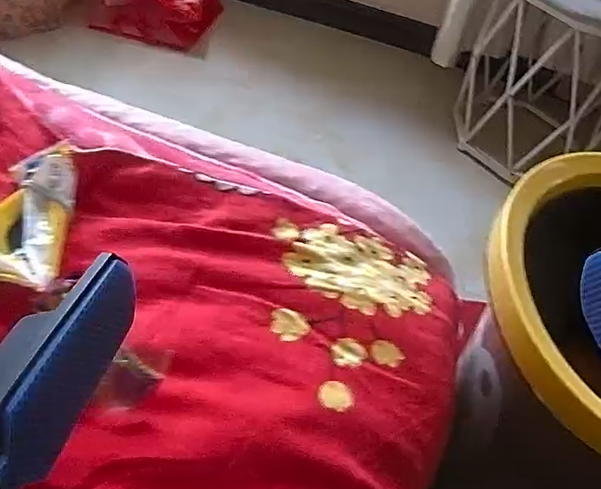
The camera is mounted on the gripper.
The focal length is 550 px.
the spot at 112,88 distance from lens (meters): 1.180
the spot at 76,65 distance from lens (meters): 1.209
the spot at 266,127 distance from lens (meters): 1.175
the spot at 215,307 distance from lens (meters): 0.276
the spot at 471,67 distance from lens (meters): 1.108
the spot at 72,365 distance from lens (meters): 0.090
